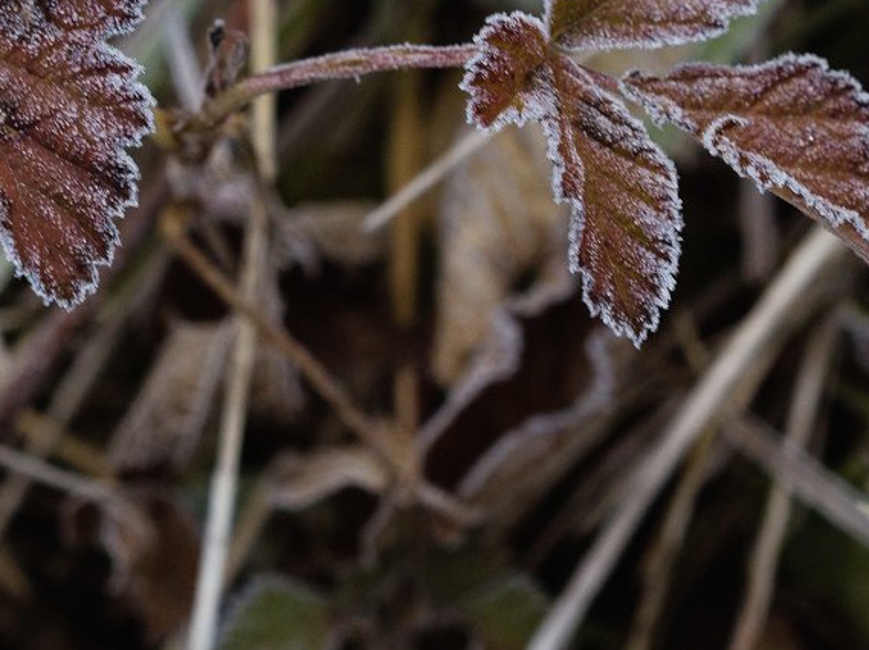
In real life, the leaf stem located at [338, 70] is about 2.6 centimeters long.
For the leaf stem located at [338, 70], the width is 0.2 centimeters.
From the viewpoint of this photo, the leaf stem located at [338, 70] is 23.2 centimeters away.
